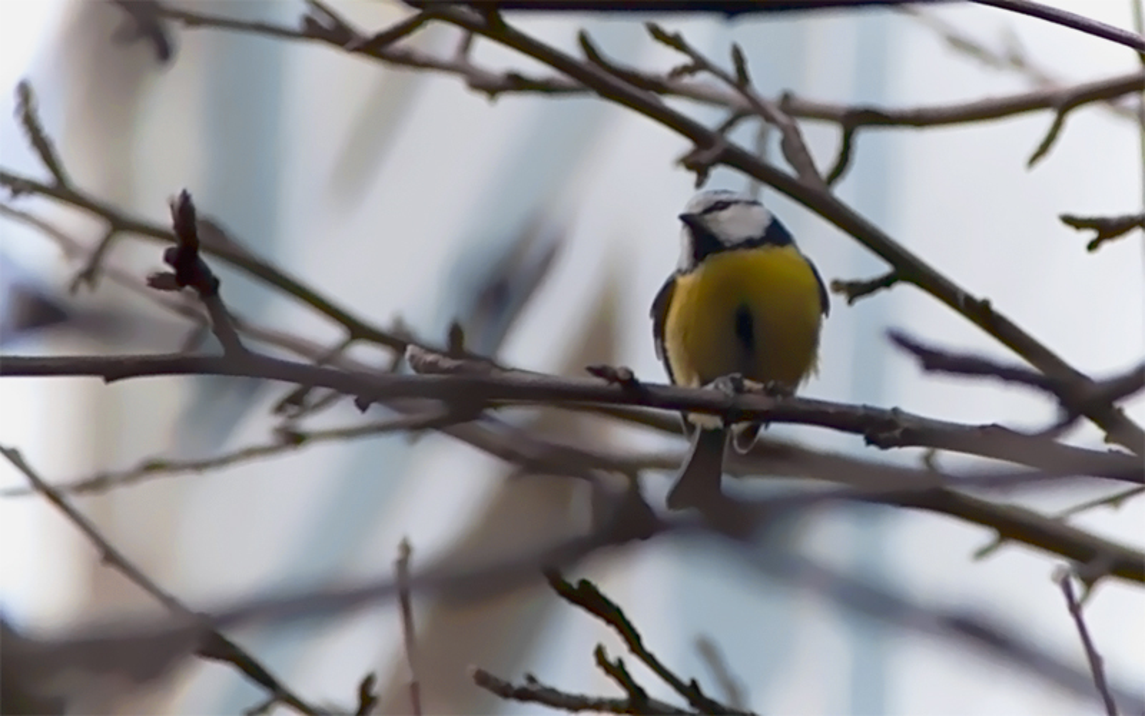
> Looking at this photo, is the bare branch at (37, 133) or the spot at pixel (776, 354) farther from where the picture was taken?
The spot at pixel (776, 354)
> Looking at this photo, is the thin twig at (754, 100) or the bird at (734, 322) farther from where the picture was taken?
The bird
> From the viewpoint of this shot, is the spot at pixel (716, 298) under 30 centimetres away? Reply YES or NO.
NO
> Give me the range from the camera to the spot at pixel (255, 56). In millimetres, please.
Approximately 724 millimetres
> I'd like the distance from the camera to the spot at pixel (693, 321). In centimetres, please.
Approximately 70.0 centimetres
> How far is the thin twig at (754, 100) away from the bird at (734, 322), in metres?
Approximately 0.138 metres
